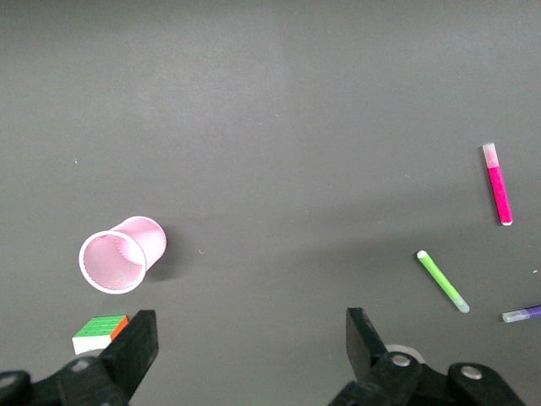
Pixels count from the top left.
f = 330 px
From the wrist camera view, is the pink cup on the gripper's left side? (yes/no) Yes.
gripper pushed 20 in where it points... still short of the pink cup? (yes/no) No.
